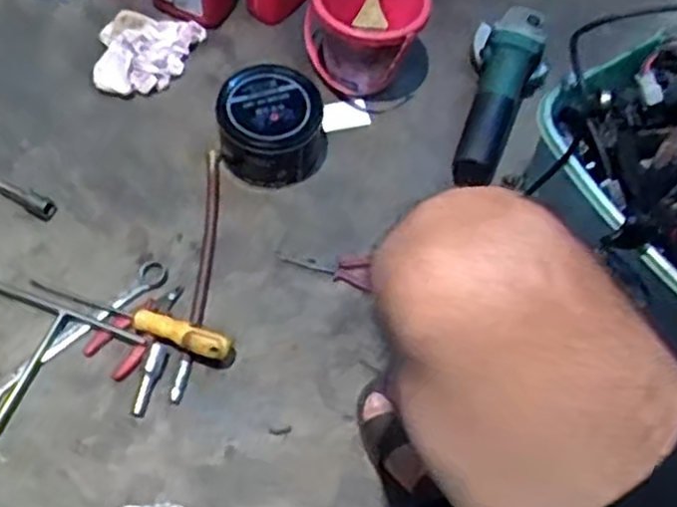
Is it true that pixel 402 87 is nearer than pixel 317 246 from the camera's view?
No

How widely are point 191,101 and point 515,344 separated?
0.797m

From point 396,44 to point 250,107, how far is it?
0.214 m

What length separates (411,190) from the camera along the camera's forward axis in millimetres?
948

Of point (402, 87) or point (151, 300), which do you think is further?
point (402, 87)

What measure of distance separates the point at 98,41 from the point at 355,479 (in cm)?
73.0

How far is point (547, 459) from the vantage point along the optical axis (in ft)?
1.163

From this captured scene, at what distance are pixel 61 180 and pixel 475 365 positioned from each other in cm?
71.1

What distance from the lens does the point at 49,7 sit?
1.086 metres

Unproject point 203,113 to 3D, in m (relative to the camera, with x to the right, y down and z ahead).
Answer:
(-0.191, -0.200, 1.028)

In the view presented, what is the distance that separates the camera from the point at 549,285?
33.7 cm

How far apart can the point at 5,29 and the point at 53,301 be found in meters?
0.467

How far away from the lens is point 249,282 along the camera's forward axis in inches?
34.39

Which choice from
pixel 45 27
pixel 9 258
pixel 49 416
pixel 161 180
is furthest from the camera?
pixel 45 27

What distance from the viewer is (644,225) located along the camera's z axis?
71.7cm

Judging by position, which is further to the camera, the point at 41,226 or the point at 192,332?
the point at 41,226

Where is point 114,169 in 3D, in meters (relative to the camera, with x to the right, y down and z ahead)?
(-0.292, -0.109, 0.940)

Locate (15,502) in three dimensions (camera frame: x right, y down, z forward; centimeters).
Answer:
(-32.8, 25.3, 73.1)

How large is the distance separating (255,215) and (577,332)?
612mm

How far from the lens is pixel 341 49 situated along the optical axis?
1.013 m

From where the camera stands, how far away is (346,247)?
0.895 m

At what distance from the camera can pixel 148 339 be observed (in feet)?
2.642

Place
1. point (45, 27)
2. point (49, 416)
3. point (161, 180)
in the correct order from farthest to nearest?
point (45, 27)
point (161, 180)
point (49, 416)
